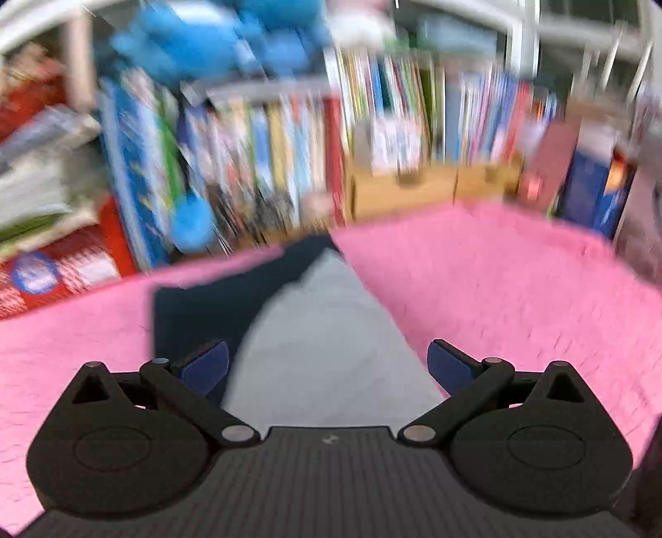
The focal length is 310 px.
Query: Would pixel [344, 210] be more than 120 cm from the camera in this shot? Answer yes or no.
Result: No.
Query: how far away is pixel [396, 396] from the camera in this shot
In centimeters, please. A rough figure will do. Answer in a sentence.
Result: Pixel [396, 396] has a depth from the camera of 19 cm.
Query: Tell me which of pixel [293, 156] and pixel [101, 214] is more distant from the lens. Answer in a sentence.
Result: From the camera's viewpoint, the farther of pixel [293, 156] and pixel [101, 214] is pixel [293, 156].
